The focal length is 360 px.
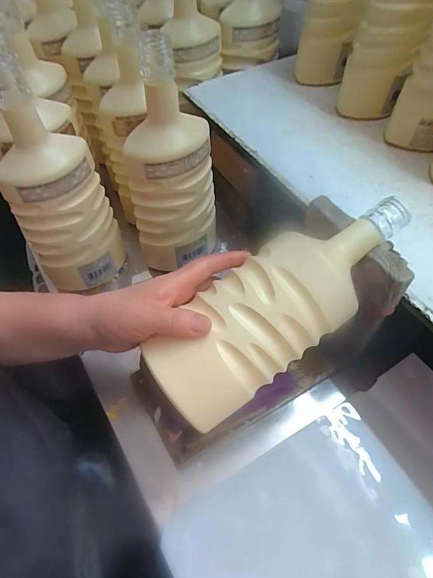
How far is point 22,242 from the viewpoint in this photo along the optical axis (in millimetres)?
736

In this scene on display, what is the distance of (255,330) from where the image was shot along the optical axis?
0.29 meters

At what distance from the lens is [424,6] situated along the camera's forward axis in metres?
0.40

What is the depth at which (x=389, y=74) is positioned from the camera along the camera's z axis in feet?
1.49

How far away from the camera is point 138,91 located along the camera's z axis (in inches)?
16.29

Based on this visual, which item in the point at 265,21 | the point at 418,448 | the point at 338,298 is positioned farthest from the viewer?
the point at 265,21

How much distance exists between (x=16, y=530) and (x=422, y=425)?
0.37 m

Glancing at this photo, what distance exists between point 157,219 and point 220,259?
0.424 feet

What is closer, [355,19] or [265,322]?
[265,322]

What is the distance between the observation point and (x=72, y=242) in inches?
16.39

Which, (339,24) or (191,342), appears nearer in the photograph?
(191,342)

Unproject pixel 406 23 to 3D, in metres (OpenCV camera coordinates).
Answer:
(0.193, -0.267, 0.411)

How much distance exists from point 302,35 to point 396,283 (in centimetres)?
38.6

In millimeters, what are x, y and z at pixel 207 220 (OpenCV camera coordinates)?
(-13, -83, 467)

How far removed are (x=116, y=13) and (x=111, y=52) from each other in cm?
4.5

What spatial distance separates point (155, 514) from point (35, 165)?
0.35 m

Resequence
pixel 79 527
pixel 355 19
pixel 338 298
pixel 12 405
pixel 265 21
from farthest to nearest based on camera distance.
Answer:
pixel 265 21 → pixel 355 19 → pixel 338 298 → pixel 12 405 → pixel 79 527

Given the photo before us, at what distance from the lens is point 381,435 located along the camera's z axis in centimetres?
37.6

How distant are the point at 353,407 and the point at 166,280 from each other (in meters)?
0.25

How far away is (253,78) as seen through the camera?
564mm

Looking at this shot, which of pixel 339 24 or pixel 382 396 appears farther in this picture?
pixel 339 24

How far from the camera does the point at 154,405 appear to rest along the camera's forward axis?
358 millimetres

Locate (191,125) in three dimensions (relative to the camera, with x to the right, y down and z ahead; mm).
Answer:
(-27, -166, 394)
